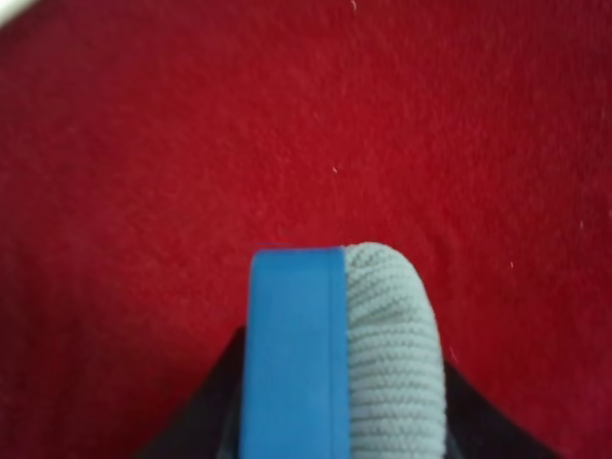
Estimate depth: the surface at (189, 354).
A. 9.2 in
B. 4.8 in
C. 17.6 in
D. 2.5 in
A
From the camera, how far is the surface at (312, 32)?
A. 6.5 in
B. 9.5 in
B
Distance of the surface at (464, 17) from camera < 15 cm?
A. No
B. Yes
A
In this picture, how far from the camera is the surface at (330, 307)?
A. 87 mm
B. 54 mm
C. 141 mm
A
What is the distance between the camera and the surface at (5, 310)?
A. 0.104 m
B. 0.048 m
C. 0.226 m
C
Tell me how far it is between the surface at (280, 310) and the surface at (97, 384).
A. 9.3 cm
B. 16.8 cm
B
